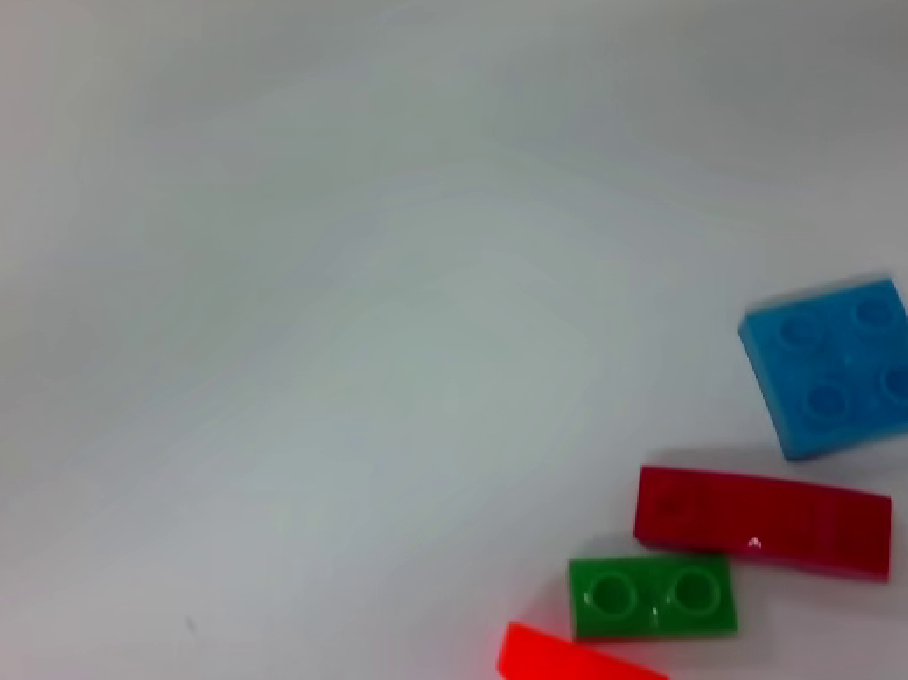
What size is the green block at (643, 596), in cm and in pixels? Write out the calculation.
Actual size ≈ 3.1 cm
Endpoints: (573, 598), (732, 595)
Apparent size = √((732 − 573)² + (598 − 595)²) = 159 px
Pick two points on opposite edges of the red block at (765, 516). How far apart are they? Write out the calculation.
Actual size ≈ 1.6 cm
Endpoints: (759, 558), (771, 480)
Apparent size = √((771 − 759)² + (558 − 480)²) = 79 px
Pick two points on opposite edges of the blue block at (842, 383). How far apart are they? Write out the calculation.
Actual size ≈ 3.2 cm
Endpoints: (820, 297), (858, 440)
Apparent size = √((858 − 820)² + (440 − 297)²) = 148 px
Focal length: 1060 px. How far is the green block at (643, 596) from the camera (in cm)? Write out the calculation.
Distance = focal length × actual size / apparent size = 1060 × 3.1 / 159 = 20.7 cm
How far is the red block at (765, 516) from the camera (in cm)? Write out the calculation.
Distance = focal length × actual size / apparent size = 1060 × 1.6 / 79 = 21.5 cm
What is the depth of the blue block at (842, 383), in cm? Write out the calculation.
Distance = focal length × actual size / apparent size = 1060 × 3.2 / 148 = 22.9 cm
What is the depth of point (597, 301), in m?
0.247
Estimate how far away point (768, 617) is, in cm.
22.0
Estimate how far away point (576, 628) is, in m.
0.215
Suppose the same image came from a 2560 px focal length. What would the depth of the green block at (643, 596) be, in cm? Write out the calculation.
Distance = focal length × actual size / apparent size = 2560 × 3.1 / 159 = 49.9 cm
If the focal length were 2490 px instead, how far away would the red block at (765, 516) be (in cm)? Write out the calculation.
Distance = focal length × actual size / apparent size = 2490 × 1.6 / 79 = 50.4 cm
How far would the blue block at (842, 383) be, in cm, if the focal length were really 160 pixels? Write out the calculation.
Distance = focal length × actual size / apparent size = 160 × 3.2 / 148 = 3.5 cm
